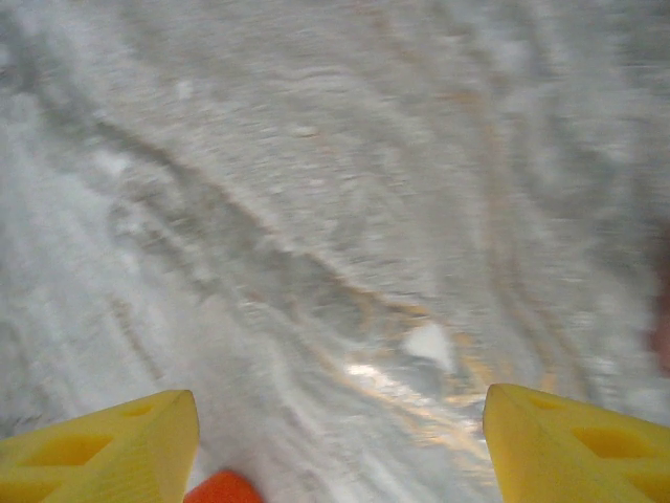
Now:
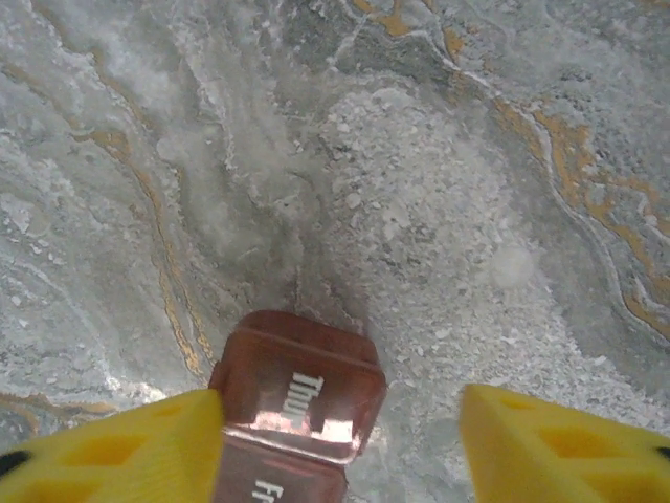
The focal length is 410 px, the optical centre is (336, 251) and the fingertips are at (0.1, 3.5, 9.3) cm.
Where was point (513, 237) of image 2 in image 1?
out of view
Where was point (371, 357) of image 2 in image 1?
out of view
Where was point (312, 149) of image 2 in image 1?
[653, 95]
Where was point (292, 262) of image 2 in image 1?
[614, 202]
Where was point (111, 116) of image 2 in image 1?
[470, 80]
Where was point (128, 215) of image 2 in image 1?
[469, 157]
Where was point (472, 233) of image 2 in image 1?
out of view
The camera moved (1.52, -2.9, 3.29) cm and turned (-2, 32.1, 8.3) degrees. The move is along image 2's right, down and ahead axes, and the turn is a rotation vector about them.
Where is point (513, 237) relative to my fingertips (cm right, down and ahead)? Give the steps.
Match in image 1: out of view, so can't triangulate
Estimated depth ≈ 11.2 cm
Right of the camera = (x − centre x) × depth / focal length = (513 − 336) × 11.2 / 410 = 4.8 cm
Down from the camera = (y − centre y) × depth / focal length = (237 − 251) × 11.2 / 410 = -0.4 cm
From the fingertips = (right, down, depth) − fingertips = (4.8, -0.4, 11.2) − (0.1, 3.5, 9.3) = (4.7, -3.9, 1.9) cm
Is that point where the fingertips would close? no
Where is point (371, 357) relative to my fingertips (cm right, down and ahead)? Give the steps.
Match in image 1: out of view, so can't triangulate
Estimated depth ≈ 10.0 cm
Right of the camera = (x − centre x) × depth / focal length = (371 − 336) × 10.0 / 410 = 0.9 cm
Down from the camera = (y − centre y) × depth / focal length = (357 − 251) × 10.0 / 410 = 2.6 cm
From the fingertips = (right, down, depth) − fingertips = (0.9, 2.6, 10.0) − (0.1, 3.5, 9.3) = (0.8, -0.9, 0.7) cm
Is that point where the fingertips would close? maybe
